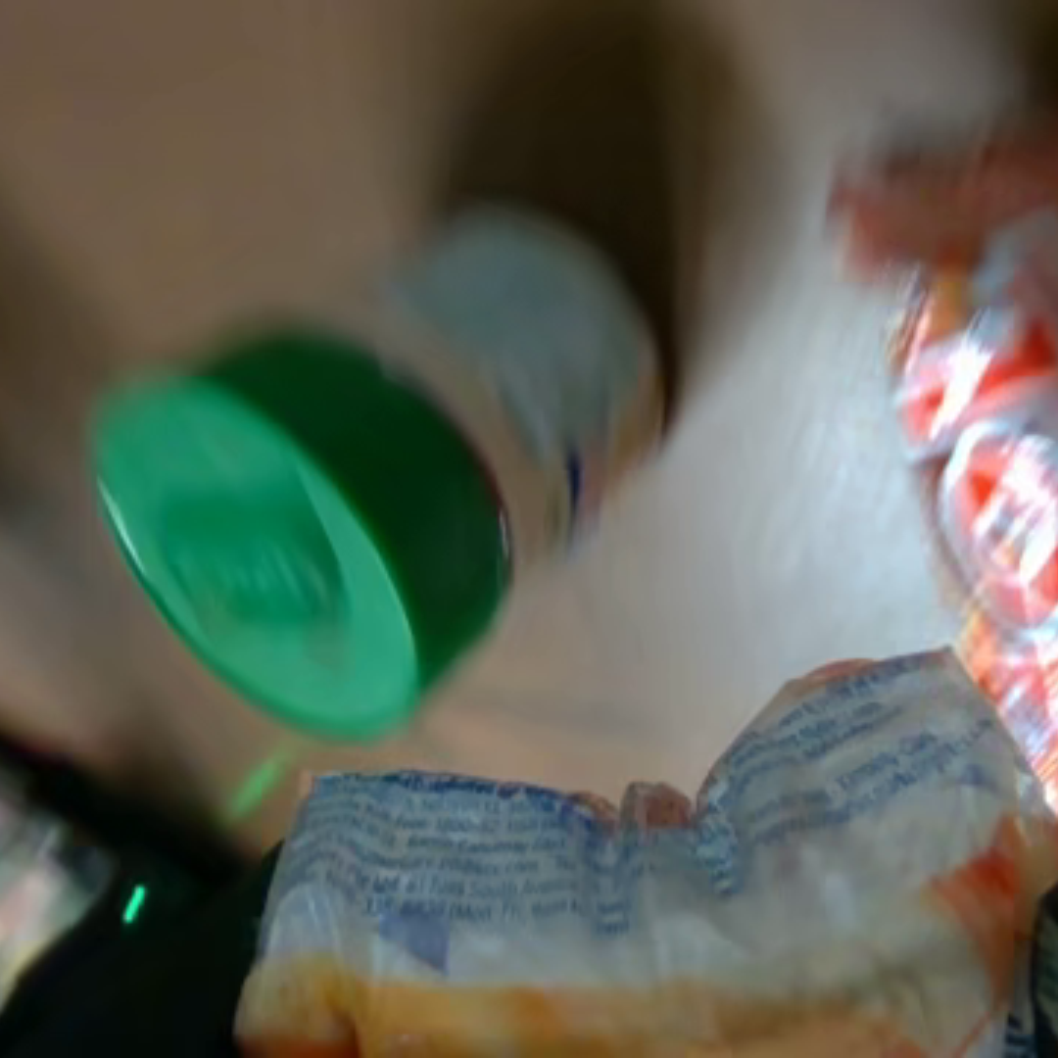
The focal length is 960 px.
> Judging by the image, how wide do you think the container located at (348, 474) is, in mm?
Close to 52mm.
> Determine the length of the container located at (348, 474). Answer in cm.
Roughly 9.9cm.
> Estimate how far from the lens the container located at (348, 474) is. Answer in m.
It's roughly 0.128m from the lens.
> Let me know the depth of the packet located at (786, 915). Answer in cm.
That's 6.9cm.
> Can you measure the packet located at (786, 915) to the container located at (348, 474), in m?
Approximately 0.084m.
